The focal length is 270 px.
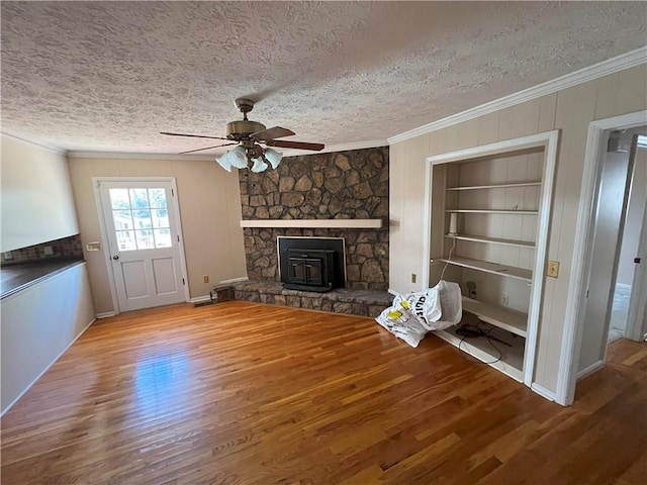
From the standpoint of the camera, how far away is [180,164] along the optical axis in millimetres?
4242

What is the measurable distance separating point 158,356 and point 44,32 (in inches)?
112

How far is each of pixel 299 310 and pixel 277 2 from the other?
3633mm

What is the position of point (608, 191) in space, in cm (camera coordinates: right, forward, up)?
(214, 204, 38)

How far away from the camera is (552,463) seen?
164cm

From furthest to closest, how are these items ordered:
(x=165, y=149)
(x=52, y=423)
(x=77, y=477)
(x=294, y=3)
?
(x=165, y=149)
(x=52, y=423)
(x=77, y=477)
(x=294, y=3)

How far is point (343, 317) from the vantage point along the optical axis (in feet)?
12.4

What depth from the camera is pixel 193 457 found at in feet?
5.72

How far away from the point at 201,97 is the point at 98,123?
133 centimetres

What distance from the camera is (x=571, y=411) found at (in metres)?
2.01

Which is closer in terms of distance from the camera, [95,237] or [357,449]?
[357,449]

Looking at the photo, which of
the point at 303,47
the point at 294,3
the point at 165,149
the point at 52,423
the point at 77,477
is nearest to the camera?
the point at 294,3

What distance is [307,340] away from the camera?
3.19 metres

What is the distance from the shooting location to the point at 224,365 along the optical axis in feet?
8.96

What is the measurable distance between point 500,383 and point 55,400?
382 centimetres

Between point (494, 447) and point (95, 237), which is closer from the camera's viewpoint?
point (494, 447)

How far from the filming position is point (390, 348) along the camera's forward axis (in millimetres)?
2953

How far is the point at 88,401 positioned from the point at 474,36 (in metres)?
3.72

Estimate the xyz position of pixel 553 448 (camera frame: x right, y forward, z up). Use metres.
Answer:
(1.47, 1.74, -1.32)

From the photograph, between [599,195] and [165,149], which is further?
[165,149]

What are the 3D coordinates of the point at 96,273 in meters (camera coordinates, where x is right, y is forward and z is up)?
(-3.31, 3.96, -0.45)

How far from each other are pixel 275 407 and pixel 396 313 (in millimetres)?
1660

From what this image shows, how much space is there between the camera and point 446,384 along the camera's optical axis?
2.35 m
